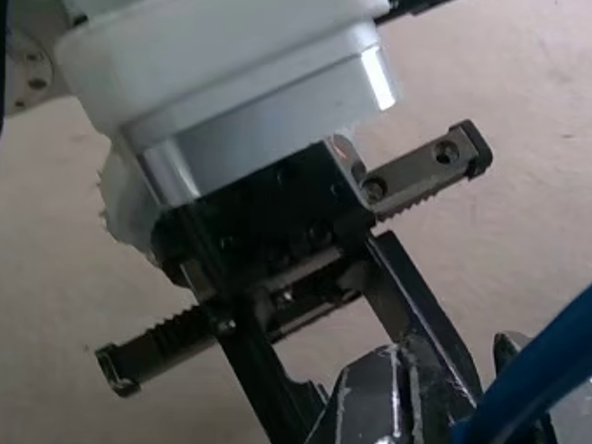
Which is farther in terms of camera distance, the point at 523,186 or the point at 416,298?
the point at 523,186

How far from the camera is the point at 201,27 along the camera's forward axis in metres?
0.106

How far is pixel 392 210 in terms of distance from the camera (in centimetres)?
15.7

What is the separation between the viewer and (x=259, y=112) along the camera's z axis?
0.112 metres

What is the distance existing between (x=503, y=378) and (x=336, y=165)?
0.288ft

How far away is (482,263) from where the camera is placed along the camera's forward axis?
21.1 centimetres

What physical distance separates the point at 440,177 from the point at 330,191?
28mm

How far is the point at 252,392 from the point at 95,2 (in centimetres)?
9.7

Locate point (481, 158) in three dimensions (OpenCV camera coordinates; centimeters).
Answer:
(4.3, -1.5, 15.9)

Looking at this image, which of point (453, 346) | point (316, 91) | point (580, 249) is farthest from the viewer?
point (580, 249)

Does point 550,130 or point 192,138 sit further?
point 550,130

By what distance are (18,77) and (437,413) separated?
164 mm

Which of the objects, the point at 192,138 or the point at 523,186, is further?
the point at 523,186

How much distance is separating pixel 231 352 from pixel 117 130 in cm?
6.0

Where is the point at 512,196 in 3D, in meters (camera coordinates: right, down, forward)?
(0.073, -0.009, 0.229)

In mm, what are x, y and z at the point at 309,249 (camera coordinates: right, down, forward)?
(3, 6, 151)

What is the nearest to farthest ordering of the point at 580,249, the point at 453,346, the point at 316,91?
the point at 316,91 → the point at 453,346 → the point at 580,249

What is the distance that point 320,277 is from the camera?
158 millimetres

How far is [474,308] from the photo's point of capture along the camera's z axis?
19.8cm

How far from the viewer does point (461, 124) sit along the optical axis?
0.162 m

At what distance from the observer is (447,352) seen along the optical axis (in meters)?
0.145

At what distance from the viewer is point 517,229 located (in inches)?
8.56

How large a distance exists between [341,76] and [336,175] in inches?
1.54
